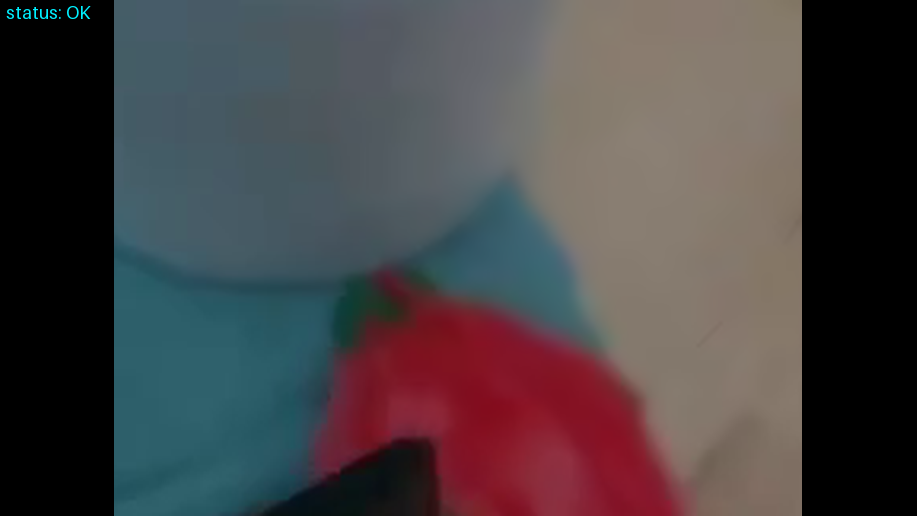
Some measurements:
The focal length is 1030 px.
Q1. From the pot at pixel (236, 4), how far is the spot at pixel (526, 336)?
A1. 2.2 inches

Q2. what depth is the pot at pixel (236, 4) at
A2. 5.1 inches

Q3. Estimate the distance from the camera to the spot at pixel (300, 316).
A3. 7.2 inches

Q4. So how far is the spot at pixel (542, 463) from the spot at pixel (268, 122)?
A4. 2.3 inches

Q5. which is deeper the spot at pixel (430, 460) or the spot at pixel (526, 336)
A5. the spot at pixel (526, 336)

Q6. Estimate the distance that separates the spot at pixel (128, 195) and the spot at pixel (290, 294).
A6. 1.2 inches

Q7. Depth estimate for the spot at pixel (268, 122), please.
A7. 5.8 inches

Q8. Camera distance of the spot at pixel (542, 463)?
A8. 5.3 inches

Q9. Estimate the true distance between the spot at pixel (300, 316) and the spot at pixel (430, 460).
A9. 3.1 inches

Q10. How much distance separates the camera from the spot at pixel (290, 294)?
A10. 7.2 inches

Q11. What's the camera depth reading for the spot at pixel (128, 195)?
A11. 6.7 inches

